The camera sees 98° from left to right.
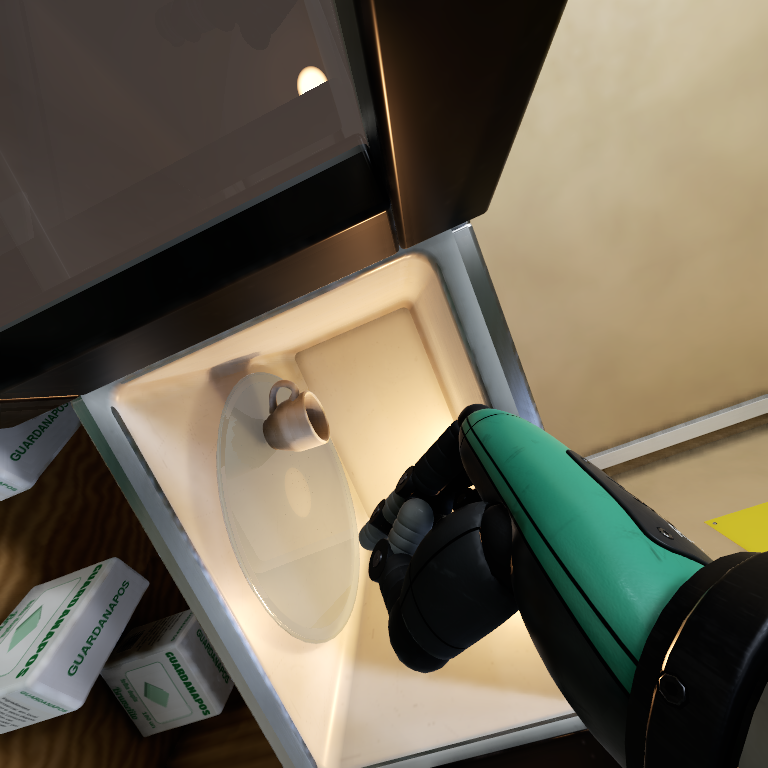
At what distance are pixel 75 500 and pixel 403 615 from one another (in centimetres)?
79.1

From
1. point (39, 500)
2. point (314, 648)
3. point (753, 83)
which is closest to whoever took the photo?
point (314, 648)

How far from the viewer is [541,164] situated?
793mm

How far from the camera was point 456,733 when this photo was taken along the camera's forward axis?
0.844ft

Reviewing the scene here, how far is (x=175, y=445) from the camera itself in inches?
9.89

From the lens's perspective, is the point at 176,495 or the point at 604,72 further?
the point at 604,72

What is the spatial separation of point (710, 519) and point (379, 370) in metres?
0.757

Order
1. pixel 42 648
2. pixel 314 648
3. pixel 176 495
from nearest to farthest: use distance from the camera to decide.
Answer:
pixel 176 495 < pixel 314 648 < pixel 42 648

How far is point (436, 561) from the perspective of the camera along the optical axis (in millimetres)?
93

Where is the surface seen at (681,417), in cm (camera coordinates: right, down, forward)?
(79.1, 8.9, 88.5)

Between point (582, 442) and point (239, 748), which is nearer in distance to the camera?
point (239, 748)

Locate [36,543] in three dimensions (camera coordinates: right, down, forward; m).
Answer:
(-0.567, 0.260, 0.543)

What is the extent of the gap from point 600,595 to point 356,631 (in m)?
0.412

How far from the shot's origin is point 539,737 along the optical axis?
24.5 centimetres

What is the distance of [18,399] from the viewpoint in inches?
5.90

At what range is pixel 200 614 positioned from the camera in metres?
0.242

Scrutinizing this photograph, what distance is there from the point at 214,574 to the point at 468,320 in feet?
0.815

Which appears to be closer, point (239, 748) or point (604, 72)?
point (239, 748)

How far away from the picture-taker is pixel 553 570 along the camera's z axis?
70 mm

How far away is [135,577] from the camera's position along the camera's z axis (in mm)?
511

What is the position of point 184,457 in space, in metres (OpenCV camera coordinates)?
(-0.153, 0.056, 0.255)

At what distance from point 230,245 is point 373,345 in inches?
16.05
